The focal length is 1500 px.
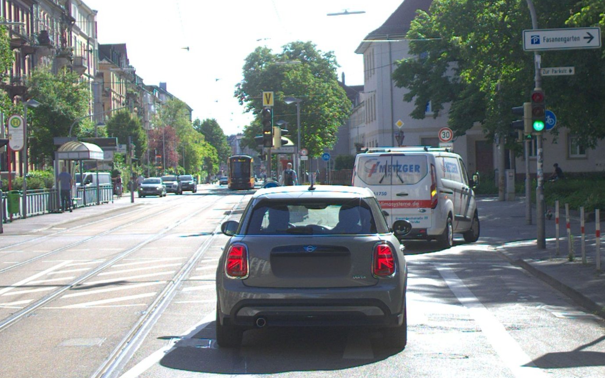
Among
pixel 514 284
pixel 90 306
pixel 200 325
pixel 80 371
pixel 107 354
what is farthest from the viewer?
pixel 514 284

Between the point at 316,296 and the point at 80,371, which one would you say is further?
the point at 316,296

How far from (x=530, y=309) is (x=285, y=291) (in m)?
5.18

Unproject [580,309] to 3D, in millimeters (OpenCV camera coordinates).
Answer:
(3153, 1363, 16943)

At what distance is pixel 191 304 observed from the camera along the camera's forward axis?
16.7 metres

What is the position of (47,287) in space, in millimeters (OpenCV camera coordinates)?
(-3319, 1276, 19673)

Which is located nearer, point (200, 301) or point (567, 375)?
point (567, 375)

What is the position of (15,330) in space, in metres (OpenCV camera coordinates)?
(-2.72, 1.34, 14.34)

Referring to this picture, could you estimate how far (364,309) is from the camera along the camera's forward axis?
12471 millimetres

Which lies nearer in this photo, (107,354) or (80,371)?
(80,371)

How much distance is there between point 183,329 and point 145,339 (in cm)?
58

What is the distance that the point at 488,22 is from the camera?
48176 mm

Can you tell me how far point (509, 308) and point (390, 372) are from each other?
19.0 feet

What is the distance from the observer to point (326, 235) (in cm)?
1262

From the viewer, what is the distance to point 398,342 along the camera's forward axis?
13045mm

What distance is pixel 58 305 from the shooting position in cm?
1699

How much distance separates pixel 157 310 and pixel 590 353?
523 cm

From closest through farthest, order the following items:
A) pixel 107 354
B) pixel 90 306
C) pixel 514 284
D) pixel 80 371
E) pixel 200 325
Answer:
pixel 80 371, pixel 107 354, pixel 200 325, pixel 90 306, pixel 514 284

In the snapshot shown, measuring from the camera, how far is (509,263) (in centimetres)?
2456

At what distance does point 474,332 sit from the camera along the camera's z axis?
14.4 meters

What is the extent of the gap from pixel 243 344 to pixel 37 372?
2275 mm

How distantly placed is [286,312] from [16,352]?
226cm

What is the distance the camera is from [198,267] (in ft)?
76.4
